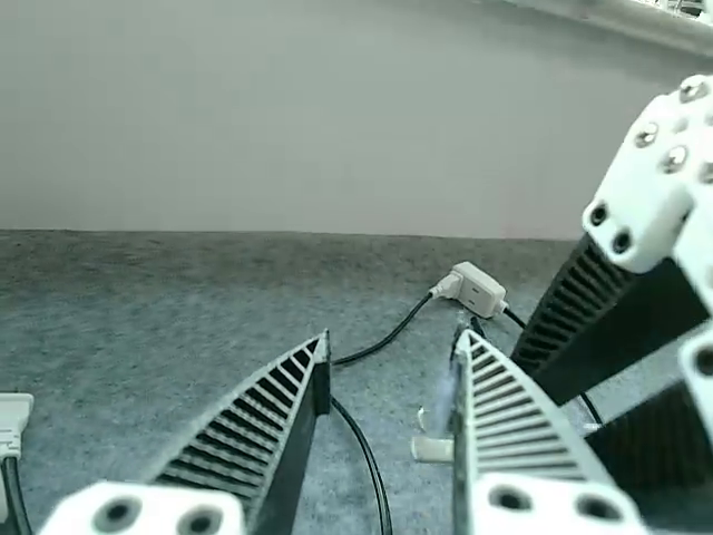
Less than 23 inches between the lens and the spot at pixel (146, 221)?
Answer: yes
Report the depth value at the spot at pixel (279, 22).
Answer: 15.4 inches
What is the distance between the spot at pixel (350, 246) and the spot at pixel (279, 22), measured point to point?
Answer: 7.7 inches
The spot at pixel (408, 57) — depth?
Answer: 17.5 inches
